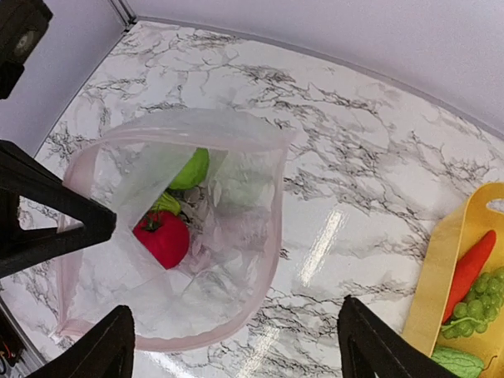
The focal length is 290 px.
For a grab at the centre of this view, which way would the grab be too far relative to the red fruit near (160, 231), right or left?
right
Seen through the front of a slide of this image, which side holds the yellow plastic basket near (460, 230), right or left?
right
